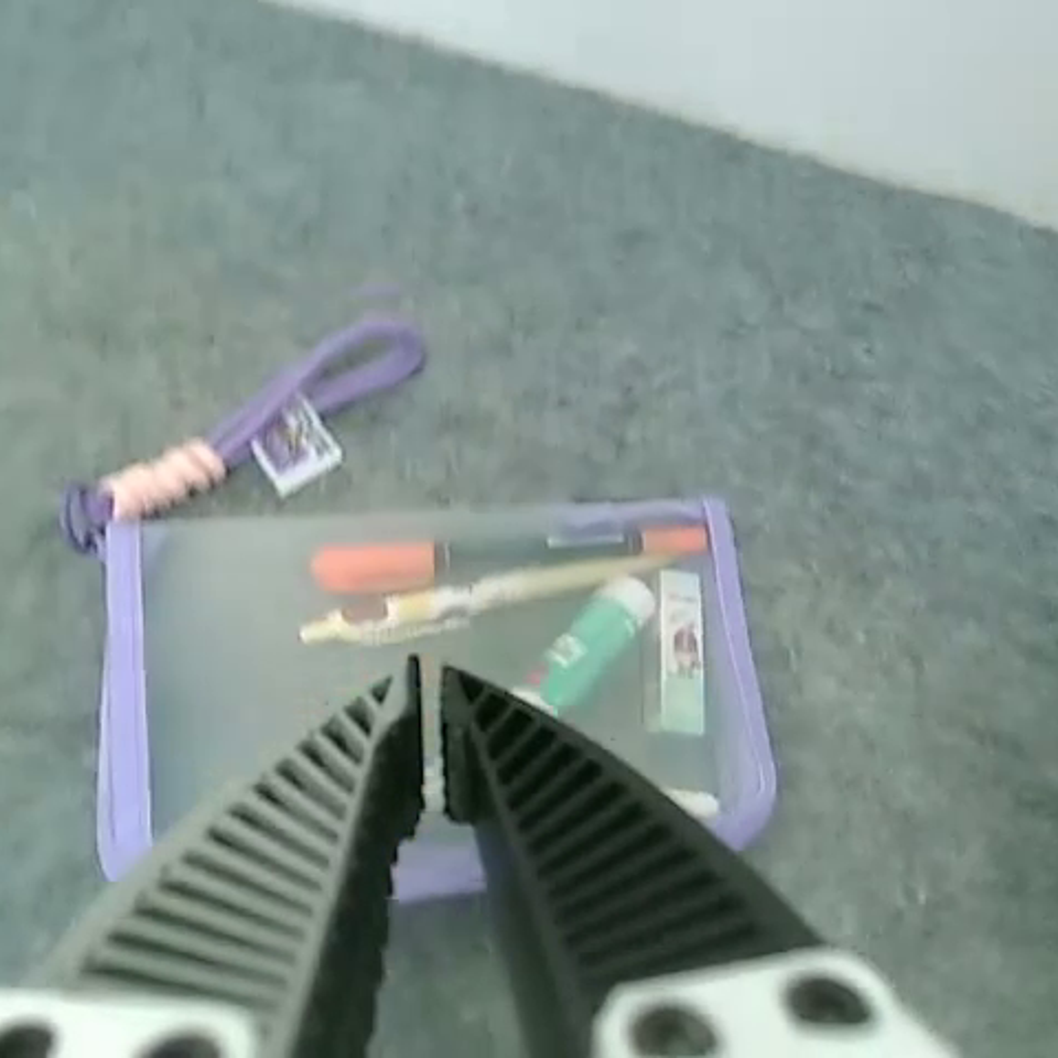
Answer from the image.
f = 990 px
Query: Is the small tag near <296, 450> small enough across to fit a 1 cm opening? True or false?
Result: False
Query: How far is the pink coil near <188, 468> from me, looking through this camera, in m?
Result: Around 0.341 m
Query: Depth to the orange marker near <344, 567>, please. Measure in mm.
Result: Around 346 mm
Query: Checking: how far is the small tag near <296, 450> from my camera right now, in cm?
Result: Around 36.3 cm
